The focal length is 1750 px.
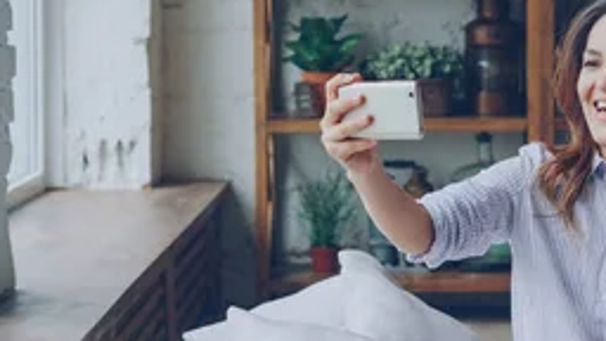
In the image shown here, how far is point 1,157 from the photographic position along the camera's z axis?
11.4 feet

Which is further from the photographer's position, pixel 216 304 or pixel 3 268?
pixel 216 304

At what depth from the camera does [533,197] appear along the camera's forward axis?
2676 millimetres

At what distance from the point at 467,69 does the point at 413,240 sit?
9.89 feet

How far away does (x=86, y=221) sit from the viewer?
4.68 meters

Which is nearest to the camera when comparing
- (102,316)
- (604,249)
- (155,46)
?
(604,249)

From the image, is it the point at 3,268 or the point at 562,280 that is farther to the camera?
the point at 3,268

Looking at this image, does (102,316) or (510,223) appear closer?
(510,223)

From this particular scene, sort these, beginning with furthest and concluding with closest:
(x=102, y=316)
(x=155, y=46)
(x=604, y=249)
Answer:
(x=155, y=46) > (x=102, y=316) > (x=604, y=249)

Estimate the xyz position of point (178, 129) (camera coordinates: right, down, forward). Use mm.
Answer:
(-410, -137, 5855)

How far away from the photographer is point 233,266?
586cm

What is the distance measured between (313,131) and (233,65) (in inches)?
16.3

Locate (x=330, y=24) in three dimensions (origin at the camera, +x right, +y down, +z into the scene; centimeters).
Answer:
(9, -46, 556)

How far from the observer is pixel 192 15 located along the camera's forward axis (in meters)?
5.78

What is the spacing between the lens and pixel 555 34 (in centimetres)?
552

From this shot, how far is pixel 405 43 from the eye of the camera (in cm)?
572

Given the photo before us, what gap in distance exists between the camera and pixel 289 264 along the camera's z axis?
587 cm

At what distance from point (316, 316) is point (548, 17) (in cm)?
219

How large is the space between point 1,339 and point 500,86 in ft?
9.01

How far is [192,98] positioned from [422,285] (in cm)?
102

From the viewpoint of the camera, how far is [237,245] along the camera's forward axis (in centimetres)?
586

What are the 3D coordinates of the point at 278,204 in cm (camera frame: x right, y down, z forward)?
(-8, 12, 592)

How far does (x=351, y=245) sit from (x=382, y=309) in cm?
250
